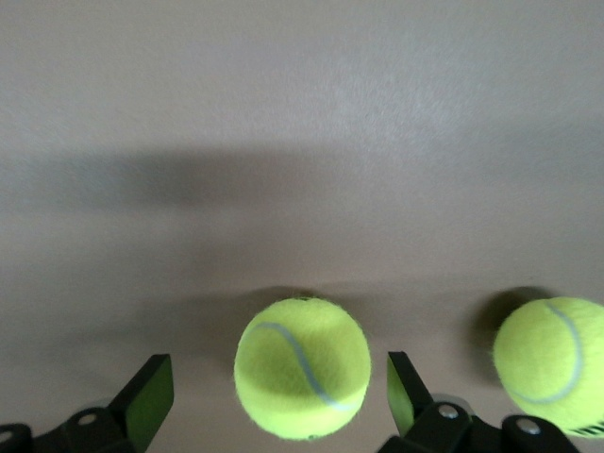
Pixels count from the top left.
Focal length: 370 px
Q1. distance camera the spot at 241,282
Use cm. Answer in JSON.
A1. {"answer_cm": 20}

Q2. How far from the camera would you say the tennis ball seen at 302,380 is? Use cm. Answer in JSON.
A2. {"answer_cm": 15}

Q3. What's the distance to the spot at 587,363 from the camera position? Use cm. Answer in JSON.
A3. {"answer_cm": 16}

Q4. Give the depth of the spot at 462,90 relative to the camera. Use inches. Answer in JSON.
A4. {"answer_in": 7}

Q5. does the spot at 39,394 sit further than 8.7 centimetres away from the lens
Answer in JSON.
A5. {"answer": true}

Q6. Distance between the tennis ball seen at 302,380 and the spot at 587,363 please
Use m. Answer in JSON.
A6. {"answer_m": 0.12}

